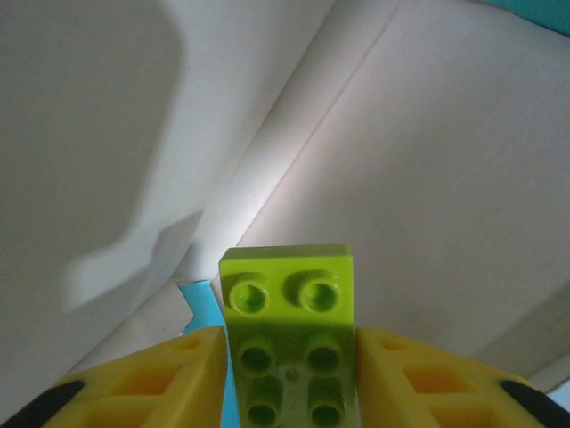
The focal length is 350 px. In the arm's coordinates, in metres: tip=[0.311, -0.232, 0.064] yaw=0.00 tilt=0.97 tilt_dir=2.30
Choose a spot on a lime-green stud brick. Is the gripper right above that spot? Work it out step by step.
Lime-green stud brick: at (287, 334)
Going straight down, the gripper lands at: (288, 344)
Error right in the image ≈ 0.007 m
Error up in the image ≈ 0.004 m
Image right, in the arm's axes = (cos(yaw), sin(yaw)) = (cos(0.00), sin(0.00)) = (1.000, 0.000)
Image up, in the arm's axes = (-sin(yaw), cos(yaw)) = (0.000, 1.000)
Move = error right * image right + error up * image up = 0.007 * (1.000, 0.000) + 0.004 * (0.000, 1.000) = (0.007, 0.004) m
New position = tip + move = (0.311, -0.232) + (0.007, 0.004) = (0.318, -0.228) m
Distance to move = sqrt(0.007^2 + 0.004^2) = 0.008 m
Lined up (within 0.02 m)? 0.008 < 0.02, so yes
